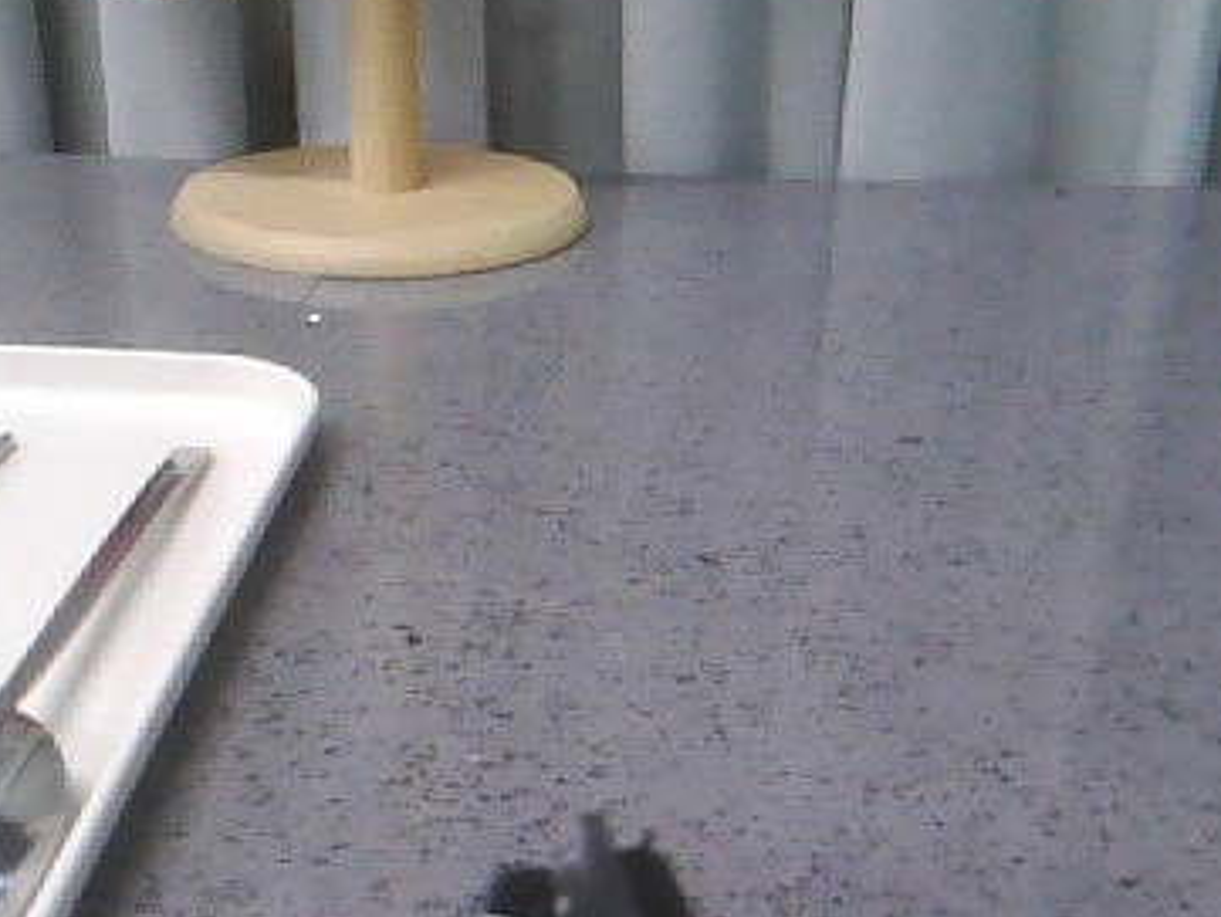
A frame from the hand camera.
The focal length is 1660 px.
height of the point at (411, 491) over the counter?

0.0 cm

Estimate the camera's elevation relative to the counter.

15.9 cm

